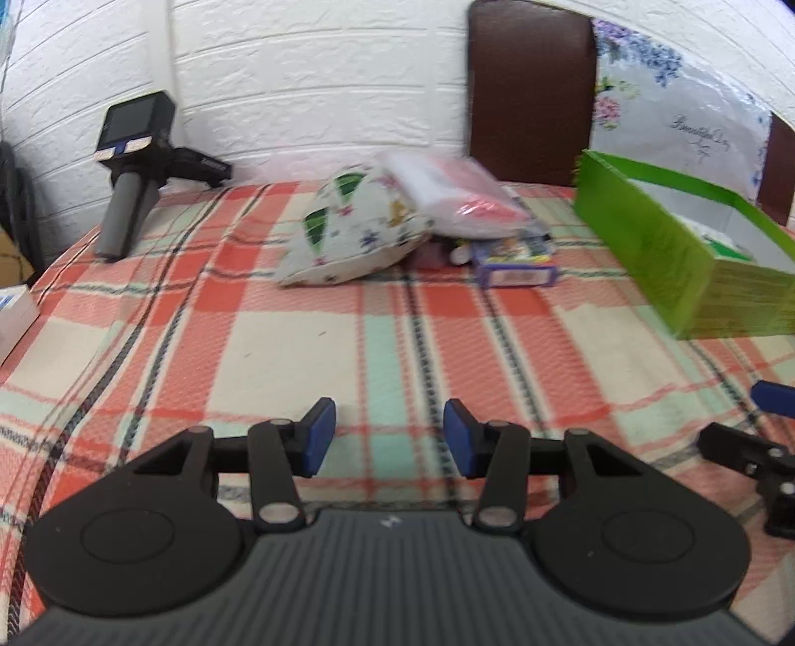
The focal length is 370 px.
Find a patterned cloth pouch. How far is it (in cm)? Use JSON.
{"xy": [360, 225], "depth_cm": 21.9}
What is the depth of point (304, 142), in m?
0.42
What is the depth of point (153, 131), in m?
0.27
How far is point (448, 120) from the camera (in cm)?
40.8
